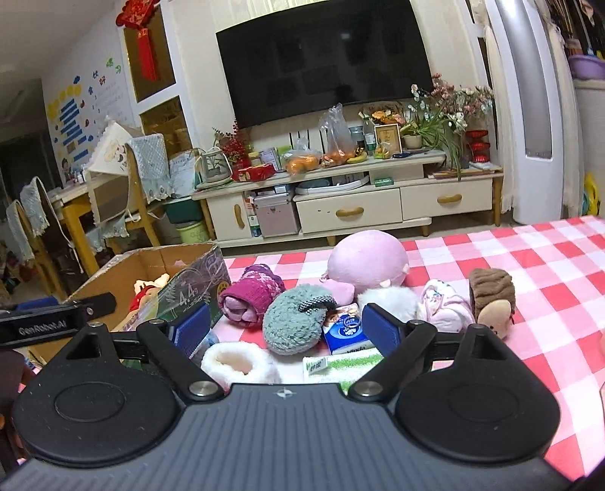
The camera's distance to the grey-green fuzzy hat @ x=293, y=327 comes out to 27.9 cm.
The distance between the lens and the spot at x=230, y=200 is 151.6 cm.
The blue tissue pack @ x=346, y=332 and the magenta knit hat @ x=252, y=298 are 12.3 cm apart.
